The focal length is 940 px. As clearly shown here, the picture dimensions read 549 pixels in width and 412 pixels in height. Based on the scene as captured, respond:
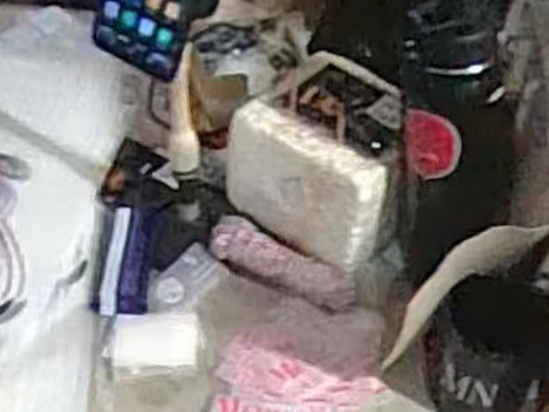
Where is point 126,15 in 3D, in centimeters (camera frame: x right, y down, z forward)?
(-10.6, -13.6, 67.5)

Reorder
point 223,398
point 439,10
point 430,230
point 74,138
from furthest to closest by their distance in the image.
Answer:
point 74,138 > point 430,230 > point 223,398 > point 439,10

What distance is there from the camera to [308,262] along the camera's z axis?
2.730ft

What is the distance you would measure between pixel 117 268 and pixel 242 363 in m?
0.15

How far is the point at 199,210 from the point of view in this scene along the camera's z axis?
0.88m

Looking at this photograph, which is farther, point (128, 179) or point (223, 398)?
point (128, 179)

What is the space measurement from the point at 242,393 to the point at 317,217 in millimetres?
162

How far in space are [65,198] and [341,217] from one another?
0.29m

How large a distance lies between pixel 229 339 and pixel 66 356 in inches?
5.31

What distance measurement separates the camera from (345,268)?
827 millimetres

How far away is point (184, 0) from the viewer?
643mm

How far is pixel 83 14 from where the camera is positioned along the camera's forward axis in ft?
3.60

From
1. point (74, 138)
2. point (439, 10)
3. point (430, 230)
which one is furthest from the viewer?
point (74, 138)

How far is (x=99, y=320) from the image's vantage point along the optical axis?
2.658 feet

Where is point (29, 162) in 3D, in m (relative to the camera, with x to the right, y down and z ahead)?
(-0.242, -0.043, 0.937)

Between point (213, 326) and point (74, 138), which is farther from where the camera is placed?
point (74, 138)

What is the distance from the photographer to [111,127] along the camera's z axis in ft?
3.25

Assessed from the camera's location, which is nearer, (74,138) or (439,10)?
(439,10)

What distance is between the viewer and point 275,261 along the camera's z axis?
833 millimetres

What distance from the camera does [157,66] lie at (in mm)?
664

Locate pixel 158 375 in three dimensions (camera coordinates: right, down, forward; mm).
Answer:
(-94, 138, 771)

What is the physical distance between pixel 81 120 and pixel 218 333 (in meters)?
0.32

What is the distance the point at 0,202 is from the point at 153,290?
0.18 m
